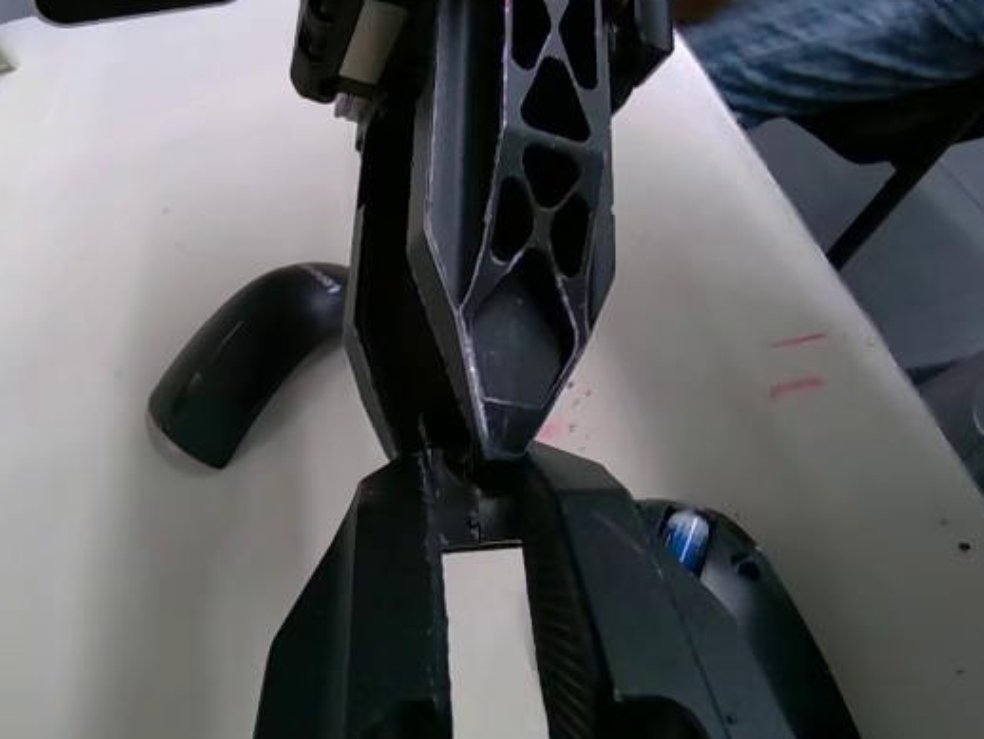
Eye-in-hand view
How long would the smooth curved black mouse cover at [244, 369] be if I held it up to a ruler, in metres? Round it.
0.10
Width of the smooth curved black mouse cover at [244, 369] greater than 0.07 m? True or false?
False
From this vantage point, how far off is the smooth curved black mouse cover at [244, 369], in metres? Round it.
0.29
